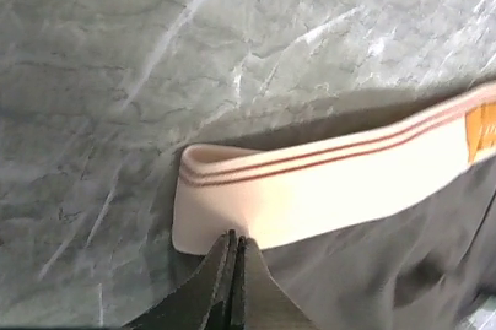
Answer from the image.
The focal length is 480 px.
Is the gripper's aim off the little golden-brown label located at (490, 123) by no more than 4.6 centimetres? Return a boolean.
false
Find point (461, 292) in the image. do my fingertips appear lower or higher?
In the image, the fingertips appear higher than point (461, 292).
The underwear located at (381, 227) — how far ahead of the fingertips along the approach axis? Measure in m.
Something like 0.047 metres.
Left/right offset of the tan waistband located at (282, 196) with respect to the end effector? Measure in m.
Just about 0.014 metres right.
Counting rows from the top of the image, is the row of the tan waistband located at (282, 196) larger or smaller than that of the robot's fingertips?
The row number is smaller for the tan waistband located at (282, 196).
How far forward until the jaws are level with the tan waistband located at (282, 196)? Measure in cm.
Around 2.0 centimetres to go.
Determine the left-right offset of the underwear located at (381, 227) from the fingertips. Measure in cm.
6.2 centimetres right, more or less.
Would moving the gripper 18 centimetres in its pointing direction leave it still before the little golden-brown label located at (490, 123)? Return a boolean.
false
